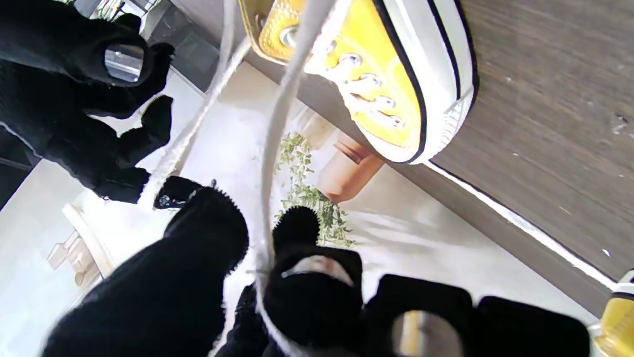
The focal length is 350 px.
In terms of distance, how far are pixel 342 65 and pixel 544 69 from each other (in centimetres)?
8.6

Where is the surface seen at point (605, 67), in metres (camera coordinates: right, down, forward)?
(0.099, -0.038, 0.124)

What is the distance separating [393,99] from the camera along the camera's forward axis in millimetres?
187

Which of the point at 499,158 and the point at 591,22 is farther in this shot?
the point at 499,158

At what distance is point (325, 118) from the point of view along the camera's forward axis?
0.619 m

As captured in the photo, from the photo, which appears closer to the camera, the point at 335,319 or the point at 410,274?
the point at 335,319

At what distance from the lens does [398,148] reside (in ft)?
0.761

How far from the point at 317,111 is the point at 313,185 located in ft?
0.440

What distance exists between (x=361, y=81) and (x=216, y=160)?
0.560m

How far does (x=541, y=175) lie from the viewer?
21.3 cm

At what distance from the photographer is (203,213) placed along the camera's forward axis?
0.262ft

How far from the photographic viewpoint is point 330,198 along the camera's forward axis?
0.567m

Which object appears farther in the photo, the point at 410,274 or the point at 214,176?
the point at 214,176

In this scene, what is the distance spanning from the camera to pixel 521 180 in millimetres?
238

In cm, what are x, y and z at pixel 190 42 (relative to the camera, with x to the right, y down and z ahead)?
(-28.5, -30.3, 80.0)

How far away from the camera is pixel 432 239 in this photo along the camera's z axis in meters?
0.479

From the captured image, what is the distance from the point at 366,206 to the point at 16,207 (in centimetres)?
82.2

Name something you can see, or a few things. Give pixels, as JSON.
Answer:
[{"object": "lace", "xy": [277, 129]}]
